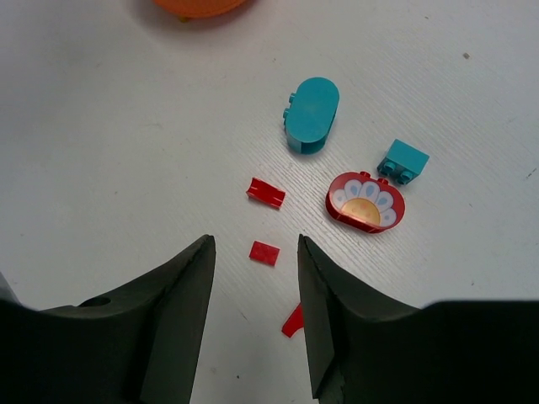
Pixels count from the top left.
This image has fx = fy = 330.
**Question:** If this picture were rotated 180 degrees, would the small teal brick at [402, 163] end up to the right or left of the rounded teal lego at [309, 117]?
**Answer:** left

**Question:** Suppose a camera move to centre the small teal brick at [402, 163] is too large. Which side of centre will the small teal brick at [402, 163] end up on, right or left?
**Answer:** left

